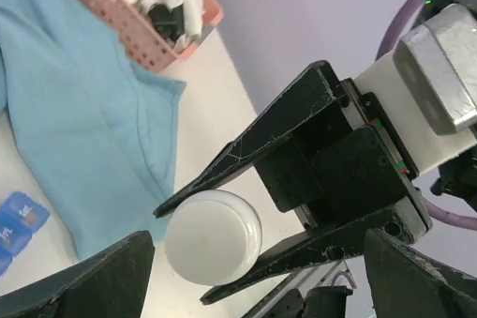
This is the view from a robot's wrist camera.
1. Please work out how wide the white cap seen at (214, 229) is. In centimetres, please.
4.6 centimetres
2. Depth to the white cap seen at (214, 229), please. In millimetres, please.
171 millimetres
